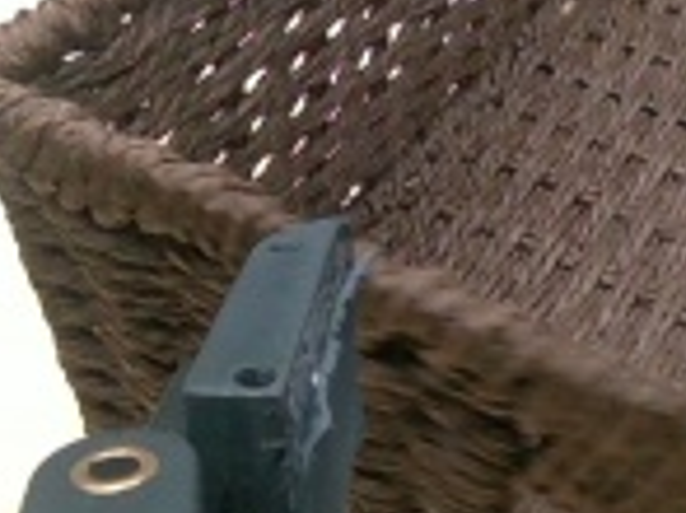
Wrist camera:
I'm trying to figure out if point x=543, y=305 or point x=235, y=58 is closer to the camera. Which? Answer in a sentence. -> Comparing point x=543, y=305 and point x=235, y=58, the smaller distance from the camera belongs to point x=235, y=58.
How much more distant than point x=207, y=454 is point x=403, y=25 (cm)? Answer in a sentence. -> Point x=403, y=25 sits deeper in the scene than point x=207, y=454, by 19.5 cm.
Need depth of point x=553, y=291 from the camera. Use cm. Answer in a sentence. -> Point x=553, y=291 appears at a camera distance of 26.1 cm.
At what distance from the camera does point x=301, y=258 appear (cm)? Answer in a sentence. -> The depth of point x=301, y=258 is 9.7 cm.
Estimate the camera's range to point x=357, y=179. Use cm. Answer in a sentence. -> The depth at point x=357, y=179 is 27.7 cm.
